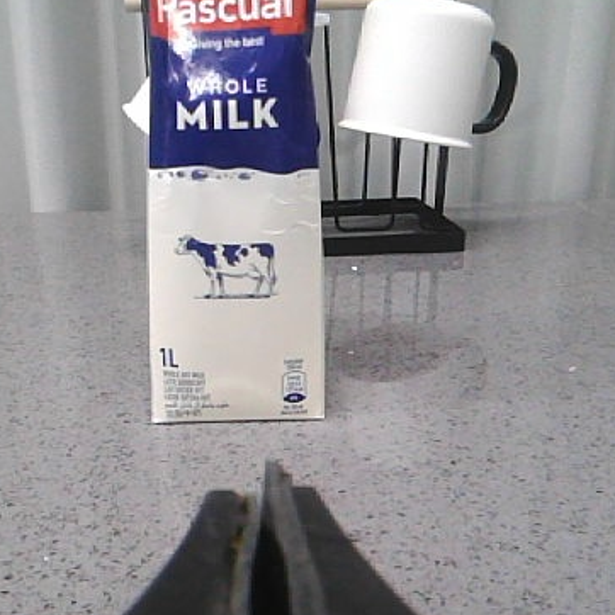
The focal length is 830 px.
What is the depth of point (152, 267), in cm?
32.8
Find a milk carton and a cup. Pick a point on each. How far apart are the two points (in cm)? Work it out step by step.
Milk carton: at (231, 175), depth ≈ 31.0 cm
Cup: at (423, 45), depth ≈ 53.3 cm
Offset in the image plane ≈ 17.4 cm
Depth offset = 53.3 − 31.0 = 22.3 cm
Total distance = √(offset in the image plane² + depth offset²) = √(17.4² + 22.3²) = 28.3 cm
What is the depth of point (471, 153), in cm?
78.4
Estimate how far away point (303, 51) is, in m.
0.296
